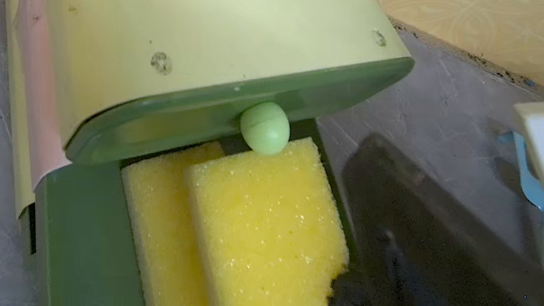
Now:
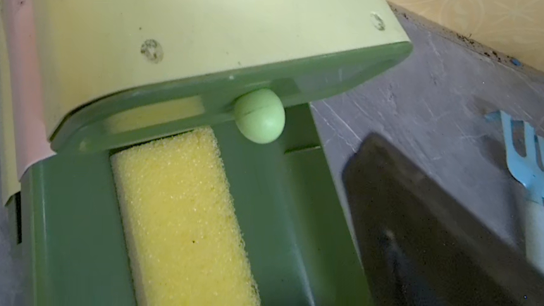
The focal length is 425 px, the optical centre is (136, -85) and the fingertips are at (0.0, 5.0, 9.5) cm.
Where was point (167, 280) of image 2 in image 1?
[177, 292]
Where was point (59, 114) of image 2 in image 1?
[74, 124]
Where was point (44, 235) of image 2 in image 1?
[56, 245]
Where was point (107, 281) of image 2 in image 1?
[119, 292]
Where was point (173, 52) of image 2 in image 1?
[181, 65]
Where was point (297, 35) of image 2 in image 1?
[301, 50]
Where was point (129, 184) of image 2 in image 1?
[140, 196]
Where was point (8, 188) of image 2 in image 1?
[22, 200]
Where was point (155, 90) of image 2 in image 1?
[163, 100]
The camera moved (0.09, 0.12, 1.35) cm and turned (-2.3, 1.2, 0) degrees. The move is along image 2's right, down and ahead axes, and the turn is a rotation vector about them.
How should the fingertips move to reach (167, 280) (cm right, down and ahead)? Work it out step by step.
Match in image 1: (177, 292)
Lens distortion: small
Corrected for the turn = (177, 292) rotated by (2.3, -1.2, 0) degrees = (167, 262)
Disparity in y = 262 - 280 = -18 px
Pixels from centre = 262 - (-85) = 347 px
Depth = (focal length × move down - pixels from centre × move ahead) / disparity = (425 × 0.12 - 347 × 1.35) / (-18) = (51 - 468.45) / (-18) = -417.45 / (-18) = 23.2 cm
Right of the camera ≈ 1.7 cm
Down from the camera ≈ 18.7 cm
Offset = (right, down, depth) - fingertips = (1.7, 18.7, 23.2) - (0.0, 5.0, 9.5) = (1.7, 13.7, 13.7) cm
Between the fingers? no
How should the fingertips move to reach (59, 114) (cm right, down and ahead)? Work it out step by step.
Match in image 1: (74, 124)
Lens distortion: small, but non-square pixels can throw off triangulation
Depth ≈ 16.2 cm
Right of the camera ≈ -2.9 cm
Down from the camera ≈ 7.1 cm
Offset = (right, down, depth) - fingertips = (-2.9, 7.1, 16.2) - (0.0, 5.0, 9.5) = (-2.9, 2.1, 6.7) cm
Between the fingers? no
